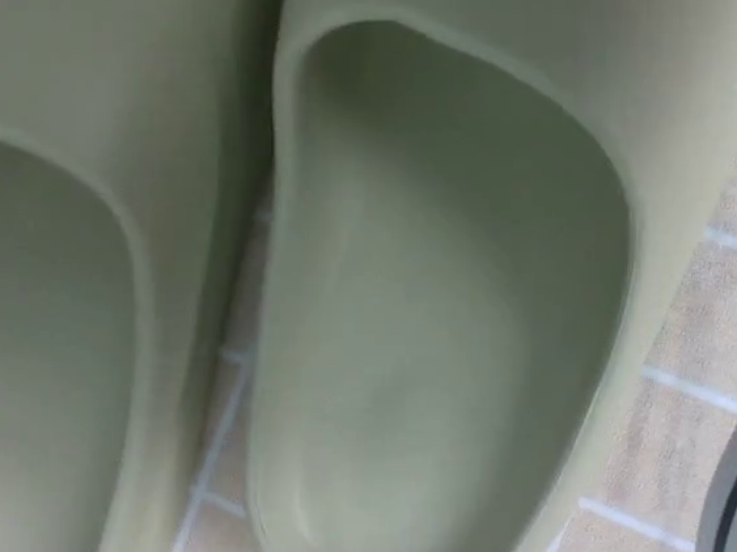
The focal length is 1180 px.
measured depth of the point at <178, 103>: 0.256 m
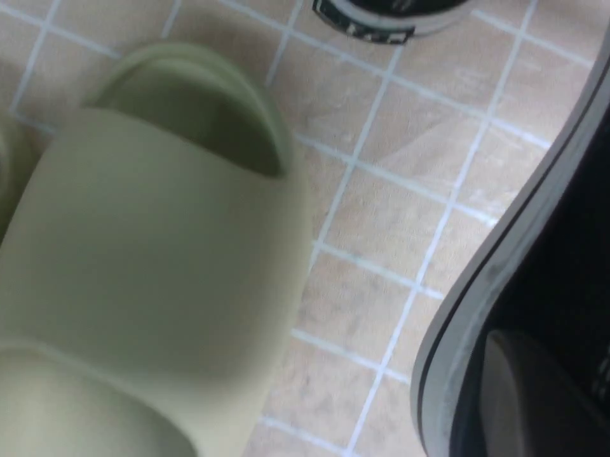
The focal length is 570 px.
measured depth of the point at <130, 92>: 0.232 m
